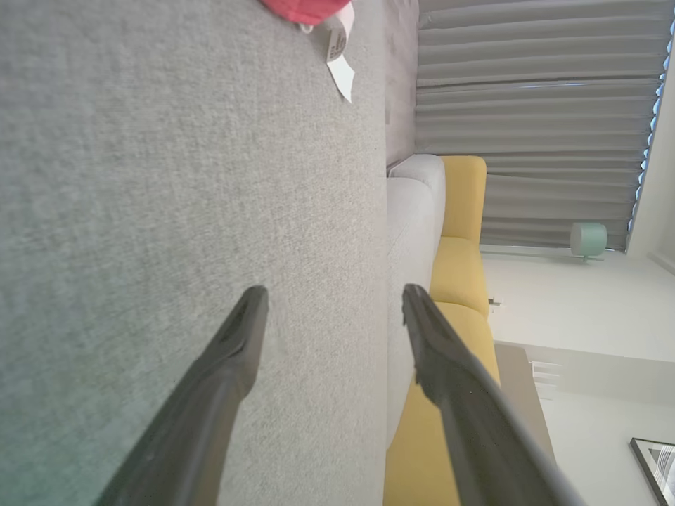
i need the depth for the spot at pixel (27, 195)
70 mm.
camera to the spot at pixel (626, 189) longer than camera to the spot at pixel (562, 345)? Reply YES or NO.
YES.
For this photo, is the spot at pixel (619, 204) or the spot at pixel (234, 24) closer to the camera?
The spot at pixel (234, 24).
